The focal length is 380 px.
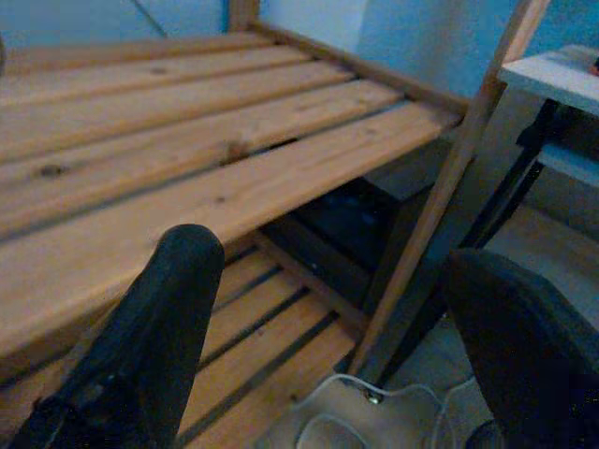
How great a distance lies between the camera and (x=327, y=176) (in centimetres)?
31.5

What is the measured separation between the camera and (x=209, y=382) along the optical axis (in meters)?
0.63

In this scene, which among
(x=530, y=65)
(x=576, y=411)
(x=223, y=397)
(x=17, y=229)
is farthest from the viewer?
(x=223, y=397)

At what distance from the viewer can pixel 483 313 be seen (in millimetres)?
84

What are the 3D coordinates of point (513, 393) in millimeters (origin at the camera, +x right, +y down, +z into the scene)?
(41, 33, 73)

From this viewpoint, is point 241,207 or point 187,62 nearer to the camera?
point 241,207

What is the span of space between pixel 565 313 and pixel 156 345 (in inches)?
2.80

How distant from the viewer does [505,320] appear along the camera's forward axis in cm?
7.6

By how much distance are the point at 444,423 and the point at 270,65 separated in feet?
2.46

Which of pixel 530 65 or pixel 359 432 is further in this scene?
pixel 359 432

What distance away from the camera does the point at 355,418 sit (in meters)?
0.77

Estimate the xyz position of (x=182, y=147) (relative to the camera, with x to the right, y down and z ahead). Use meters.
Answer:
(-0.098, -0.062, 0.311)

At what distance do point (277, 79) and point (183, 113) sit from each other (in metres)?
0.15

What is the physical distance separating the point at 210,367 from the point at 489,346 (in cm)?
63.6

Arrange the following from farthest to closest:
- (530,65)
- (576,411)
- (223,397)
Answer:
(223,397), (530,65), (576,411)

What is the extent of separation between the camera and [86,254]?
0.22 metres

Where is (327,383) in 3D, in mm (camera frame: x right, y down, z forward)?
(51, 335, 795)

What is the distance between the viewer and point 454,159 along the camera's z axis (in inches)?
18.84

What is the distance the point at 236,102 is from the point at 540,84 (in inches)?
12.14

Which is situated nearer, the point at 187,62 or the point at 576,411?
the point at 576,411

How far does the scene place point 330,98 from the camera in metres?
0.44

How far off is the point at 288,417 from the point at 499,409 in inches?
29.78

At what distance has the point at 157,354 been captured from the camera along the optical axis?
0.06 metres
